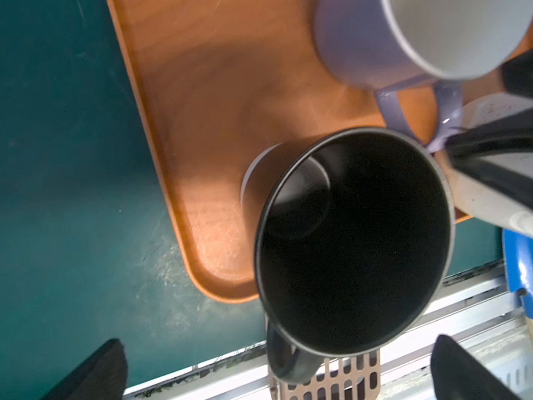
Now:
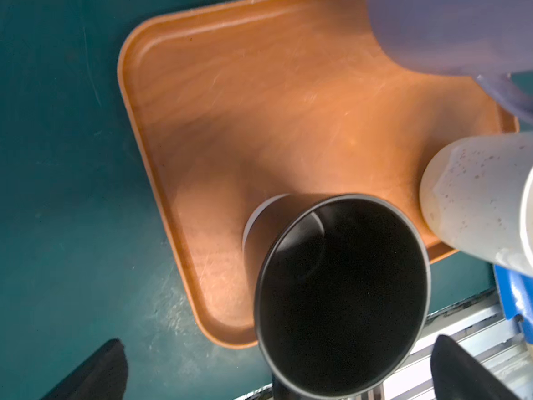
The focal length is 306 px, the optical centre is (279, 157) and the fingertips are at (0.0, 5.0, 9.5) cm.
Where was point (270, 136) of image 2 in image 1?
[277, 76]
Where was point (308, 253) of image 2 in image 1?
[312, 208]
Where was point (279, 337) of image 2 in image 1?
[281, 292]
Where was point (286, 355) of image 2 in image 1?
[288, 310]
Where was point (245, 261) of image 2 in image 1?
[243, 212]
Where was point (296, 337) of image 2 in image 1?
[298, 293]
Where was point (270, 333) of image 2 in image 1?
[270, 284]
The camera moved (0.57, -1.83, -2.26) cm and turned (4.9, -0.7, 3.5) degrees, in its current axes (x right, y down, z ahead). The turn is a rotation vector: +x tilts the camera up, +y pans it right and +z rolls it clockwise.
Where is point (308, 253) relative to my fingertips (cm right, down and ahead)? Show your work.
Same point in image 1: (312, 208)
Lens distortion: small, but non-square pixels can throw off triangulation
Estimated depth ≈ 23.1 cm
Right of the camera ≈ 2.2 cm
Down from the camera ≈ 6.8 cm
From the fingertips = (right, down, depth) - fingertips = (2.2, 6.8, 23.1) - (0.0, 5.0, 9.5) = (2.2, 1.8, 13.6) cm
Is that point where the fingertips would close? no
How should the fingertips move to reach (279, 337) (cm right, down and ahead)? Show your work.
Same point in image 1: (281, 292)
Lens distortion: small, but non-square pixels can throw off triangulation
Estimated depth ≈ 15.4 cm
Right of the camera ≈ 0.0 cm
Down from the camera ≈ 8.5 cm
From the fingertips = (right, down, depth) - fingertips = (0.0, 8.5, 15.4) - (0.0, 5.0, 9.5) = (0.0, 3.5, 5.9) cm
Is that point where the fingertips would close? no
